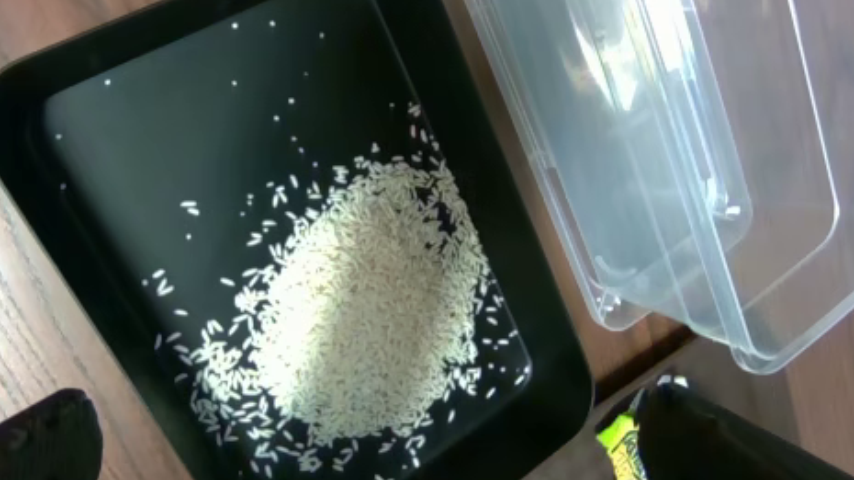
<question>How far should the end effector advance along its axis to be level with the black tray seen at x=30, y=114?</question>
<answer>159 mm</answer>
<question>Please say whether the black tray seen at x=30, y=114 lies to the right of the robot's hand. True or false?</question>
<answer>False</answer>
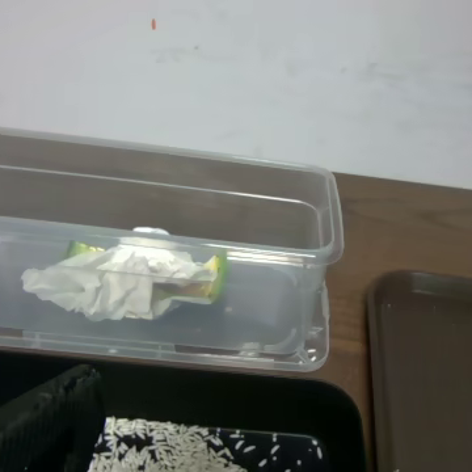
<question>How far should the end effector advance along its axis to be level with the crumpled white wrapper seen at x=125, y=278?</question>
<answer>160 mm</answer>
<question>Please say whether the black tray seen at x=203, y=392 lies to the right of the robot's hand. True or false?</question>
<answer>False</answer>
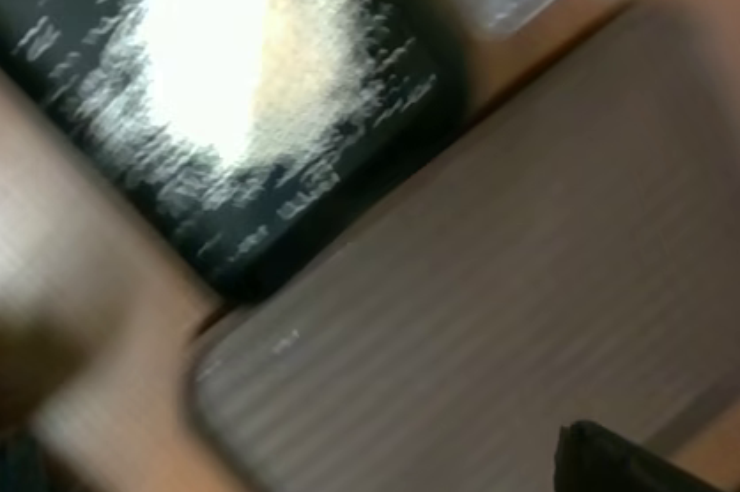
<question>How far should the end effector advance along its axis to be level with the black tray seen at x=255, y=241?</question>
<answer>226 mm</answer>
<question>Please say whether the black tray seen at x=255, y=241 lies to the right of the robot's hand. True or false?</question>
<answer>False</answer>
